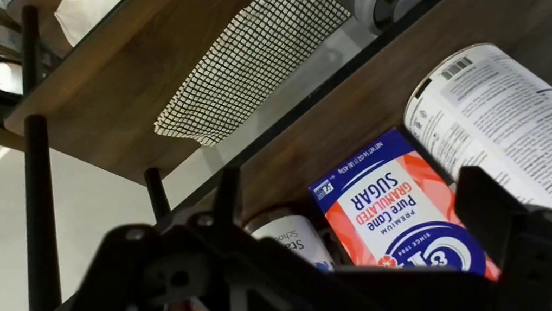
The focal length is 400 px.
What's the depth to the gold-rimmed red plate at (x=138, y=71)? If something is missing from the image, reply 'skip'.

skip

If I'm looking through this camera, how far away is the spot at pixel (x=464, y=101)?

29.7 cm

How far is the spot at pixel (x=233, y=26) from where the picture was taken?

63.7 cm

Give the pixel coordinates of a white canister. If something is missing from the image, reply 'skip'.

(x=513, y=127)

